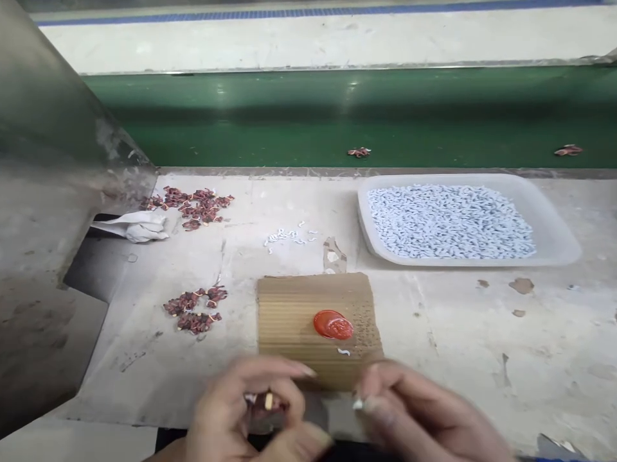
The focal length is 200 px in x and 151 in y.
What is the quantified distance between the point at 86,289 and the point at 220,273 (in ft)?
0.602

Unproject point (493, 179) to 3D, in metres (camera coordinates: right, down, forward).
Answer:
(0.245, -0.094, 0.367)

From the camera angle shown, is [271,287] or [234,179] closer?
[271,287]

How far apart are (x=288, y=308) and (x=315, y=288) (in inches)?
1.85

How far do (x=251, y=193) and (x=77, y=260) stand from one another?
0.943 feet

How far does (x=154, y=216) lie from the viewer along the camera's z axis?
0.239 m

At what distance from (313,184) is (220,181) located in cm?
15.1

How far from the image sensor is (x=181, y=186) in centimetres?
29.3

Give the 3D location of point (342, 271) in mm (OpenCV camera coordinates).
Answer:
(40, 71, 288)

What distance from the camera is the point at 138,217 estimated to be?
0.705 feet

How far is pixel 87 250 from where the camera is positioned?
0.714 ft

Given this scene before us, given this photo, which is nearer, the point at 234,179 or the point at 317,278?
the point at 317,278

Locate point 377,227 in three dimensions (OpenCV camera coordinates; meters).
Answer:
(0.077, -0.005, 0.275)

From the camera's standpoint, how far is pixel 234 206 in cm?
29.8

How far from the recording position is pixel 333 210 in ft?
1.095

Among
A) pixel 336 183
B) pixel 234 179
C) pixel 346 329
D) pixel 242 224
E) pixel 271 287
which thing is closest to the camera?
pixel 346 329

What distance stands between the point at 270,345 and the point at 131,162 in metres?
0.355

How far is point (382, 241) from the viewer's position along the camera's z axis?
10.79 inches

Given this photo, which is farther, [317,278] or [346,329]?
[317,278]

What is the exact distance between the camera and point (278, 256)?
0.278 metres

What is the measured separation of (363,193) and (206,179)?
0.239 metres

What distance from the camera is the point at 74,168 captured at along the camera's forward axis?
0.472 feet

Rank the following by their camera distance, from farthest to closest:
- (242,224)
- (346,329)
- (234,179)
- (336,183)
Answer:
1. (336,183)
2. (234,179)
3. (242,224)
4. (346,329)
